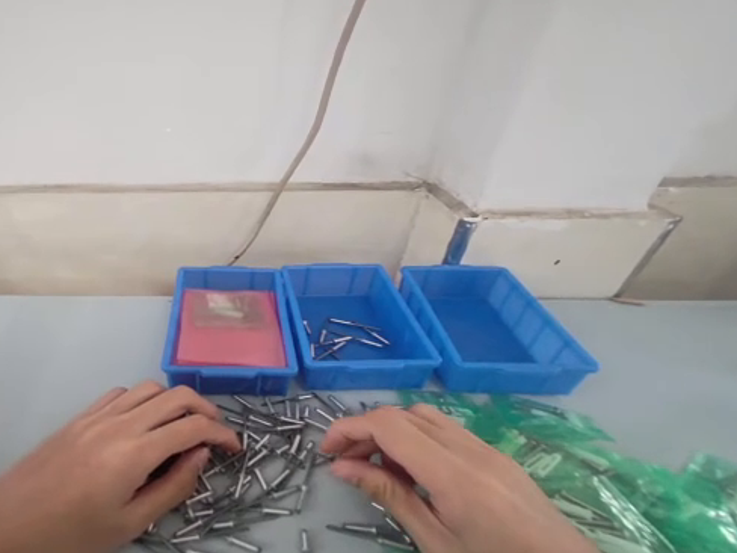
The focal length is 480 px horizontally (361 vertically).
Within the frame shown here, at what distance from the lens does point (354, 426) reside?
0.296 meters

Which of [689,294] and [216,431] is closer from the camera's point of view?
[216,431]

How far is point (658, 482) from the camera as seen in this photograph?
38.7cm

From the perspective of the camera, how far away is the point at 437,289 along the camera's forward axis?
508mm

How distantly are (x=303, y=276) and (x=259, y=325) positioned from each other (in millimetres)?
101

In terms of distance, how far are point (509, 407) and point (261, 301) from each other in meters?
0.203

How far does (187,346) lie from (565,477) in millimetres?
260

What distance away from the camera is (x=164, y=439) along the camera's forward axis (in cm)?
27.9

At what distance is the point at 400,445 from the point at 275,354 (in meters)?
0.125

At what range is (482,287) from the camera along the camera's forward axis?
20.69 inches

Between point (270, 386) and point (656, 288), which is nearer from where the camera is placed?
point (270, 386)

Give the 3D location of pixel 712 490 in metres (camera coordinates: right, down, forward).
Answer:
(0.193, 0.167, 0.409)

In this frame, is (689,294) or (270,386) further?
(689,294)

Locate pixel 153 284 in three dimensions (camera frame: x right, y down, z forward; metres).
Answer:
(-0.240, 0.017, 0.509)

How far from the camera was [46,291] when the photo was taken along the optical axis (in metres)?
0.478

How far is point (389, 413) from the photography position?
29.5 centimetres

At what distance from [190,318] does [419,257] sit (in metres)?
0.285

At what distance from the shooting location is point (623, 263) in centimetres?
56.1

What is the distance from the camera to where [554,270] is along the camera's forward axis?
54.7cm

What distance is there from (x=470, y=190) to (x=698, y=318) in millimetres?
301

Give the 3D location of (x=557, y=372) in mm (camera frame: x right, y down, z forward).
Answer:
(119, 84, 409)

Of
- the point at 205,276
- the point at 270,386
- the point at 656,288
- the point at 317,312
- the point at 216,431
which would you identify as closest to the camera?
the point at 216,431

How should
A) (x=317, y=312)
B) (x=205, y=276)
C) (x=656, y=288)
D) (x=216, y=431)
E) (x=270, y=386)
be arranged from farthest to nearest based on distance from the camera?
(x=656, y=288) → (x=317, y=312) → (x=205, y=276) → (x=270, y=386) → (x=216, y=431)
